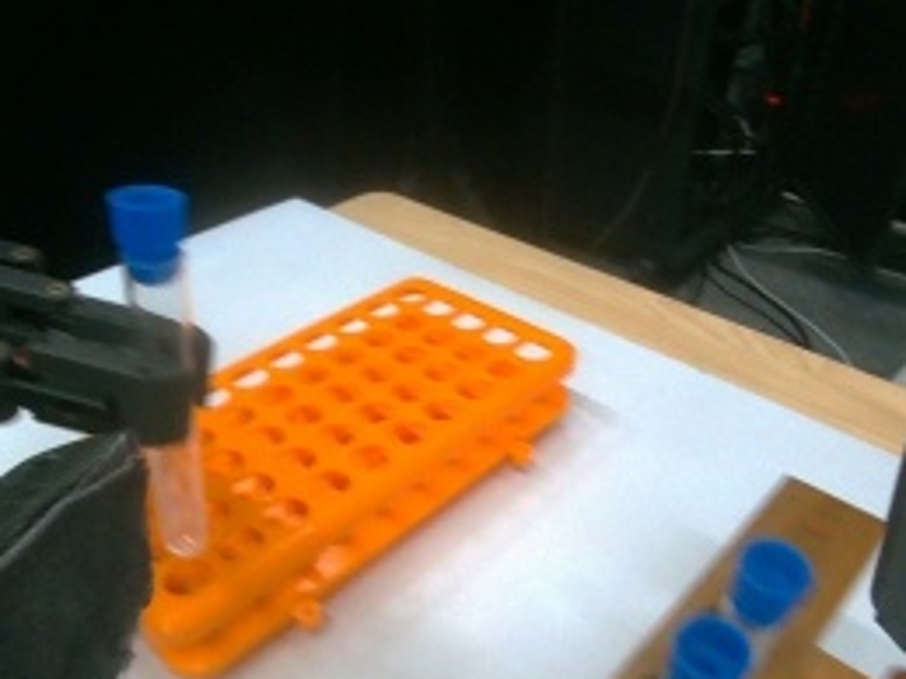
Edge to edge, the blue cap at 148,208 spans 0.6 in.
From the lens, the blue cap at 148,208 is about 6.8 in away.
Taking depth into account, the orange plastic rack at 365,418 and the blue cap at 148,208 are 7.6 in apart.
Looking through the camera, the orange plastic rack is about 14.1 in away.
